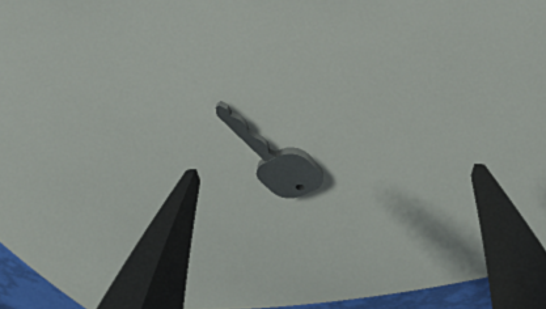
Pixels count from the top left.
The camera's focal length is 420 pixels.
**Depth of the key at pixel (279, 165) from the viewer? (Unit: cm) Digits only.**
17.5

**Depth reading at point (347, 46)? (Unit: cm) Digits only.**
13.5

**Is point (334, 248) nearer than 10 centimetres to the camera or not?**
No.

